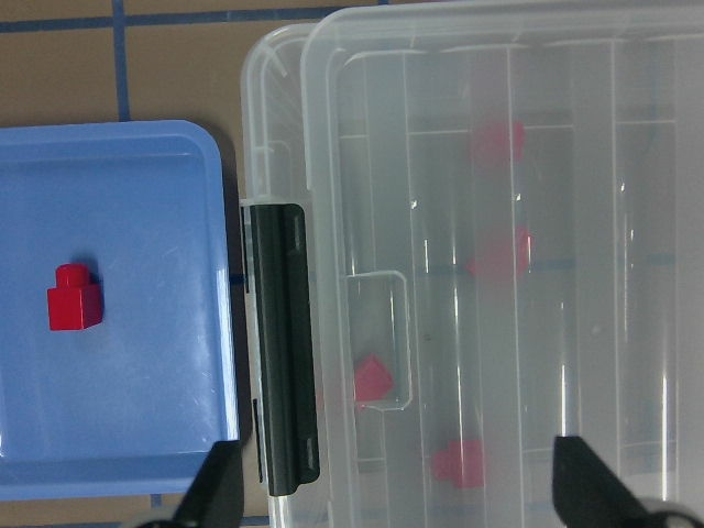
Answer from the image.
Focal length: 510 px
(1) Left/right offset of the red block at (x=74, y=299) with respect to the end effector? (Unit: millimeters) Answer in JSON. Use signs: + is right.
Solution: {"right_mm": -257}
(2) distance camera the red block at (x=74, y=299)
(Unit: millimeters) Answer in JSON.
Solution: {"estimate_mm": 442}
